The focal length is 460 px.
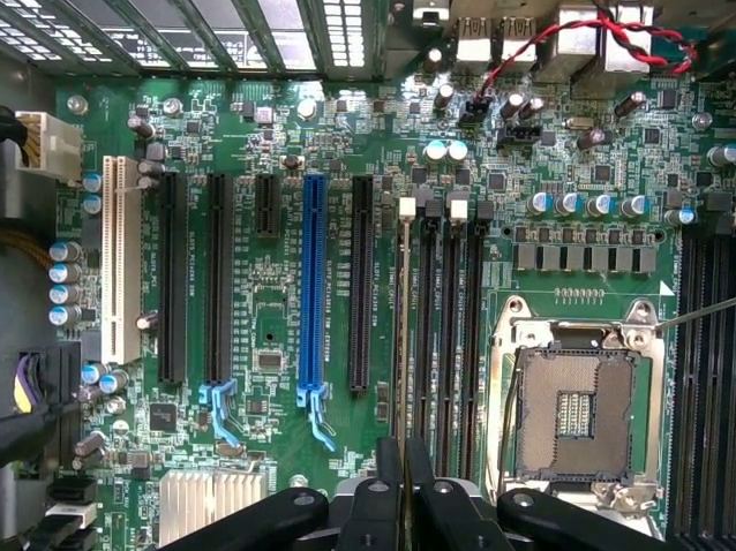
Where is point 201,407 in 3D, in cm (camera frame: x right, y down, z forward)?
(-7.5, 6.0, 20.3)

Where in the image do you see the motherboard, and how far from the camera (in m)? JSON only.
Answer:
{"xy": [277, 333], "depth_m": 0.202}

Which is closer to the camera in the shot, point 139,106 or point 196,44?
point 196,44

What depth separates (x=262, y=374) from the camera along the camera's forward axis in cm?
20.2

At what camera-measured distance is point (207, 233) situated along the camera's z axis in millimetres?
200

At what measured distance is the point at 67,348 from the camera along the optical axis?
0.636 feet

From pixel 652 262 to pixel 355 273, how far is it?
0.419 feet

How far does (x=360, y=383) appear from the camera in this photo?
19.7 cm

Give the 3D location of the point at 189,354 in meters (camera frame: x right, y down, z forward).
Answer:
(-0.080, 0.035, 0.202)

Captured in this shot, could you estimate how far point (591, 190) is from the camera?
0.20 m

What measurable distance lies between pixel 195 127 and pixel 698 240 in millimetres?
225

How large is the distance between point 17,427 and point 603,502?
0.750 feet

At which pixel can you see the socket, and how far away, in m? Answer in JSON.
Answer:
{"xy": [576, 415], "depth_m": 0.200}

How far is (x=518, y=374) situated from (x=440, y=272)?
5.7 cm

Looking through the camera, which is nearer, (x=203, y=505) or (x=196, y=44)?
(x=196, y=44)

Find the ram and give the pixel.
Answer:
[402,346]

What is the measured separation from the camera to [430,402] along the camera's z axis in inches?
7.88

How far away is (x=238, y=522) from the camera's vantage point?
9.2 centimetres

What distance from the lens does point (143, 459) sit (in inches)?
7.94
